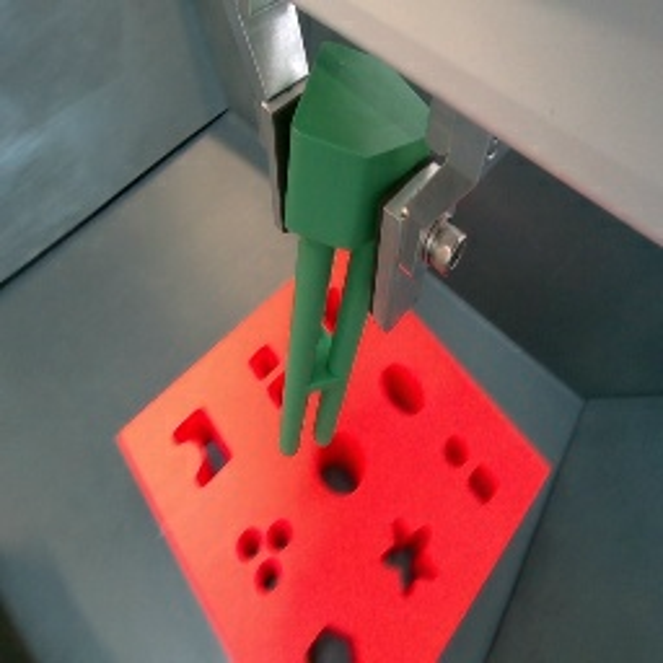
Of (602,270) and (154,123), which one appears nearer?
(602,270)

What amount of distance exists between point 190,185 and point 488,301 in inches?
13.69

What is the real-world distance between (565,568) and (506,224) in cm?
21.7

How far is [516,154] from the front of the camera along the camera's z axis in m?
0.338

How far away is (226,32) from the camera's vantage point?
48.5 centimetres

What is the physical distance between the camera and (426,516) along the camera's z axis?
0.283m

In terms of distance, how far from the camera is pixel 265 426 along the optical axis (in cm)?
30.5

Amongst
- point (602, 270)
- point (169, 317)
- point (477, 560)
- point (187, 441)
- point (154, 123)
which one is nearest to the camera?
point (477, 560)

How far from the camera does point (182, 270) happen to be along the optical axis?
424mm

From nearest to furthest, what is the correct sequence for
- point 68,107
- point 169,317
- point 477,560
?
point 477,560 < point 169,317 < point 68,107

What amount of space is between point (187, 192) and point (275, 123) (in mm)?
370

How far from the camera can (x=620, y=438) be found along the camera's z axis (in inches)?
13.08

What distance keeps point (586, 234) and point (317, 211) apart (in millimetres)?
299

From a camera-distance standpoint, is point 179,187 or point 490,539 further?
point 179,187

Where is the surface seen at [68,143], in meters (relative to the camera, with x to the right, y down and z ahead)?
(-0.275, -0.152, 0.432)

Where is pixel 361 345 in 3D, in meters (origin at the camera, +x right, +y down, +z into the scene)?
(0.031, 0.009, 0.338)

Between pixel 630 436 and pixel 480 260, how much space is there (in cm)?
16.7

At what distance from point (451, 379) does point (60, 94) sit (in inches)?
17.88

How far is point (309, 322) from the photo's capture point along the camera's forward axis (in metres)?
0.159

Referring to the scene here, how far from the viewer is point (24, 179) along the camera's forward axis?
0.410 metres

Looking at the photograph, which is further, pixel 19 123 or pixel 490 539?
pixel 19 123

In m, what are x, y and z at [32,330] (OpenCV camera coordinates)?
(-0.282, -0.001, 0.387)

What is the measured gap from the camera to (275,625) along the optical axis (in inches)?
9.89
